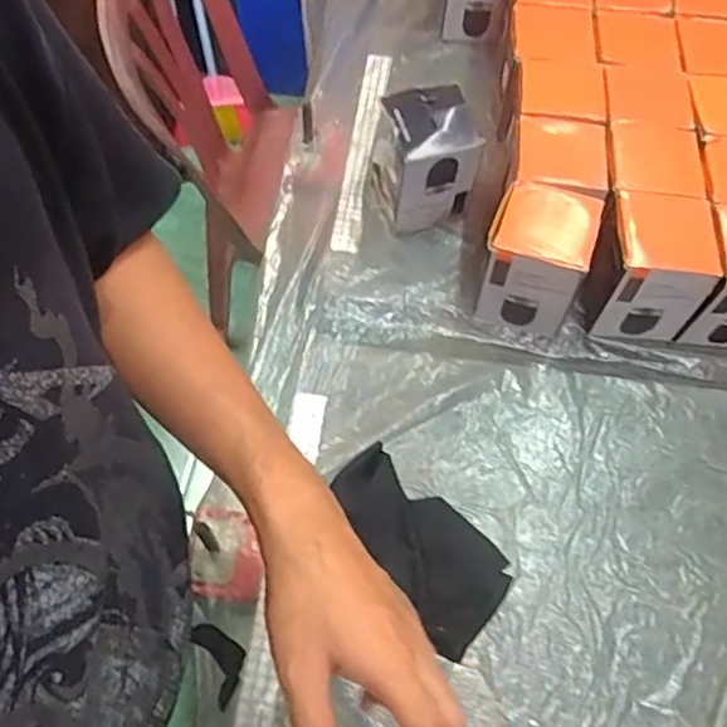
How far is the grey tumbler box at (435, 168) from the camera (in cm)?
77.7
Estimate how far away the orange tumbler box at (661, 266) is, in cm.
72.2
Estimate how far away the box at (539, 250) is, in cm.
72.1
